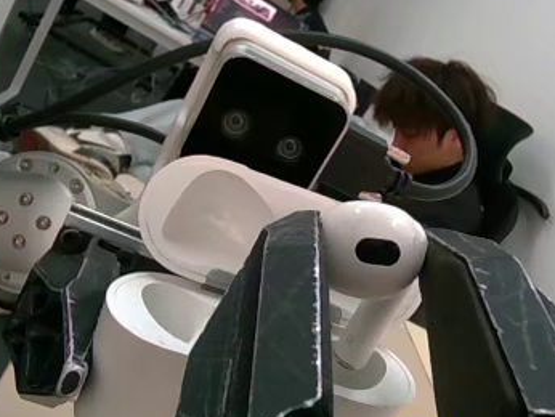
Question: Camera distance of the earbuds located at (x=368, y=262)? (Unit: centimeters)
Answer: 9.7

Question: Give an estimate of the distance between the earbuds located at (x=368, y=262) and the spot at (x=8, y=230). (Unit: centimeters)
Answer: 19.4

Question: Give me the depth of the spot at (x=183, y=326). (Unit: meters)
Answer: 0.144

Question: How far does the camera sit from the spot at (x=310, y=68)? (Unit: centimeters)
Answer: 17.8

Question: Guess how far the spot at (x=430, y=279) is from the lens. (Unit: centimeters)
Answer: 9.5

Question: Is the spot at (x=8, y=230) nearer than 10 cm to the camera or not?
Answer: no

